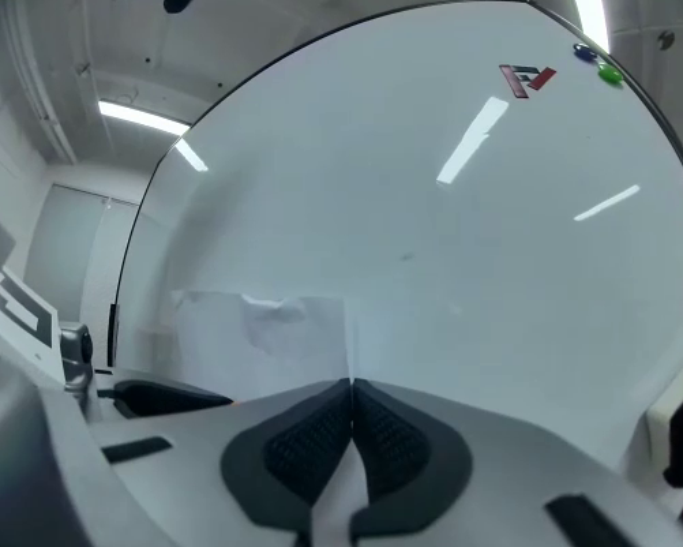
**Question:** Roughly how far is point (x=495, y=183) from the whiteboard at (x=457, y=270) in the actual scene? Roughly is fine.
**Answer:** 6 centimetres.

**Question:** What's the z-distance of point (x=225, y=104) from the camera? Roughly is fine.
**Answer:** 38 centimetres.

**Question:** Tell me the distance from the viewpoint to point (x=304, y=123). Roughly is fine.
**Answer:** 19 centimetres.

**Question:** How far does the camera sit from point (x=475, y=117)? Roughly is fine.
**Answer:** 11 centimetres.

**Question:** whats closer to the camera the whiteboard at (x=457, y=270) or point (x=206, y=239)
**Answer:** The whiteboard at (x=457, y=270).

